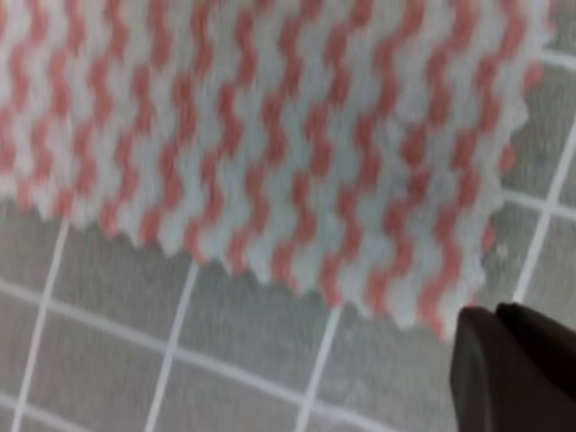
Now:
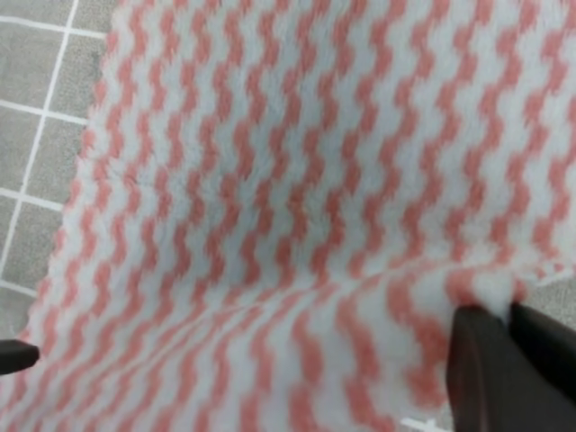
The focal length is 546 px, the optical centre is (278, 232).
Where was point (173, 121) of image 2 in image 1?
out of view
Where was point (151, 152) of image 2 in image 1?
out of view
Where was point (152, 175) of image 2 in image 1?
out of view
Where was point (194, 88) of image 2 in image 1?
out of view
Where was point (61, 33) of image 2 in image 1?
out of view
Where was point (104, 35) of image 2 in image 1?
out of view
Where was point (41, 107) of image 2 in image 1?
out of view
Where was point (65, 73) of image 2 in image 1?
out of view
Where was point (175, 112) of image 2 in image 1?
out of view
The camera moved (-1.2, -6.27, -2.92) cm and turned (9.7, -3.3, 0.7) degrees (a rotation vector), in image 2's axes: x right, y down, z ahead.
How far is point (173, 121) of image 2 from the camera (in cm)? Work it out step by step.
Same point in image 1: out of view, so can't triangulate
Depth ≈ 19.0 cm
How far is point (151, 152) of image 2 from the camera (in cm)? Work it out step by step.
Same point in image 1: out of view, so can't triangulate
Depth ≈ 19.1 cm
